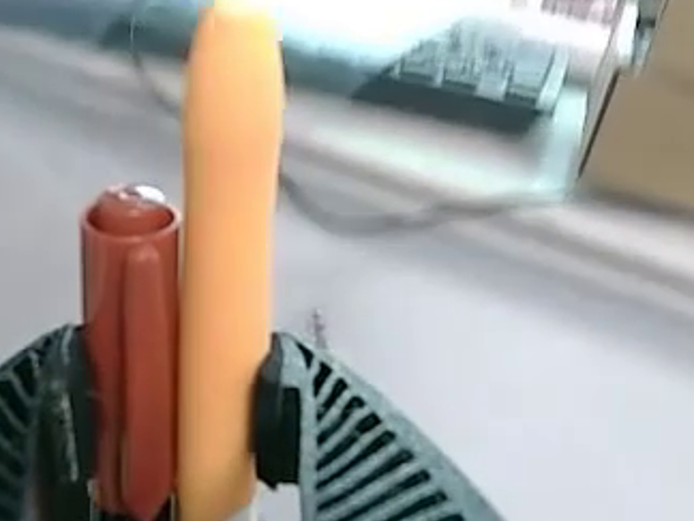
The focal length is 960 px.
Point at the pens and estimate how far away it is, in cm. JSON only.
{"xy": [228, 234], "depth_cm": 12.2}
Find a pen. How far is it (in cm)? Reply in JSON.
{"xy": [129, 320], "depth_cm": 12.9}
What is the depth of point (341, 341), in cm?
51.9
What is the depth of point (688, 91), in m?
0.38
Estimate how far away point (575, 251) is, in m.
0.41
